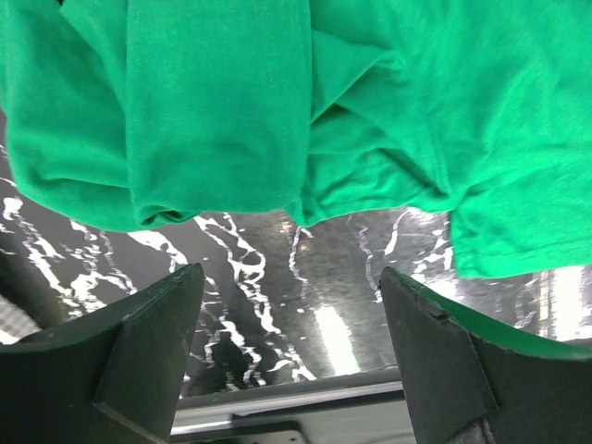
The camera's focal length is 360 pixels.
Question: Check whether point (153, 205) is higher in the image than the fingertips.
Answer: Yes.

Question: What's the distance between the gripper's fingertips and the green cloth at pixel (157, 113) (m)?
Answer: Approximately 0.091 m.

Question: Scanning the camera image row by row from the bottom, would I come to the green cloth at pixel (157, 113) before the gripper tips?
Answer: No.

